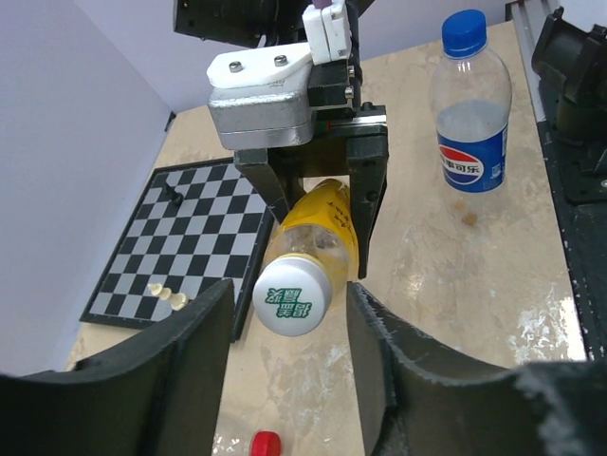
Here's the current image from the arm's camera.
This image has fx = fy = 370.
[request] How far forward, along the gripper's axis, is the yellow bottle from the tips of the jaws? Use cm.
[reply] 1.2 cm.
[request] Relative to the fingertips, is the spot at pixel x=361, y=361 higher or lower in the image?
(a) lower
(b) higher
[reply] a
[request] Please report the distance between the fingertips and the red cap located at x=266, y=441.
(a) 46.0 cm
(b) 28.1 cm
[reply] b
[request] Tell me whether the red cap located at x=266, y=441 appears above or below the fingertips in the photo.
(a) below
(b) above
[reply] a
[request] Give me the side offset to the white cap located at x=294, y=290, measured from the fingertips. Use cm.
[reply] 0.2 cm right.
